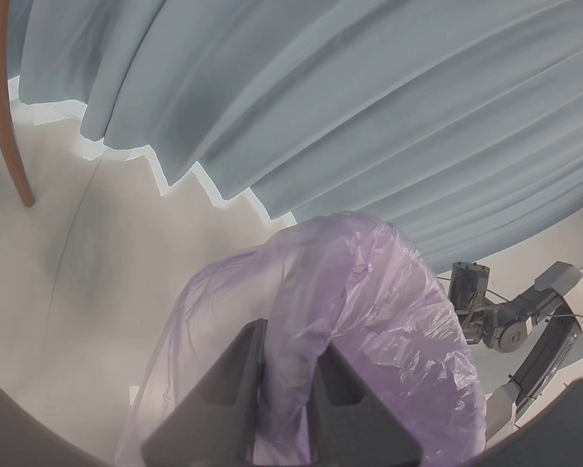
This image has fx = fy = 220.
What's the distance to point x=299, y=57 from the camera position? 14.4 inches
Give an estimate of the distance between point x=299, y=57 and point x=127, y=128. 16.5 inches
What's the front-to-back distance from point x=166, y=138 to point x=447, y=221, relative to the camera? 23.1 inches
